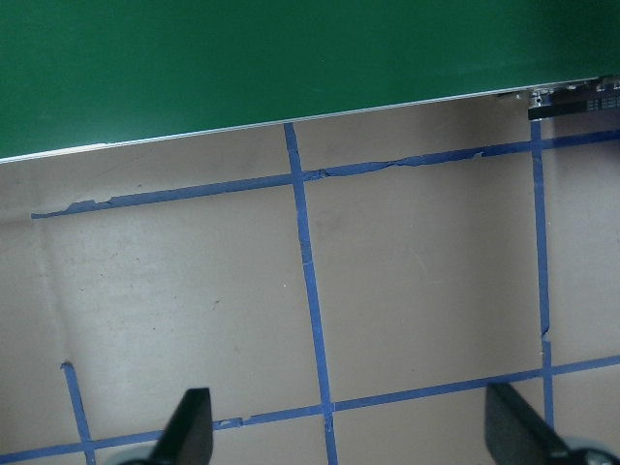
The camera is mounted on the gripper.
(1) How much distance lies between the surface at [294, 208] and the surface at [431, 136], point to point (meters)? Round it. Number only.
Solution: 0.15
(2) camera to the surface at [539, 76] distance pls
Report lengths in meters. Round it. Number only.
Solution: 0.36
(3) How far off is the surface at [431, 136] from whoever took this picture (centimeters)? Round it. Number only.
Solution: 43
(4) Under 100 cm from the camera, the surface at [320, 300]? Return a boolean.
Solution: true
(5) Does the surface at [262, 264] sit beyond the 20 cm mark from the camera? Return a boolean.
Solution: true
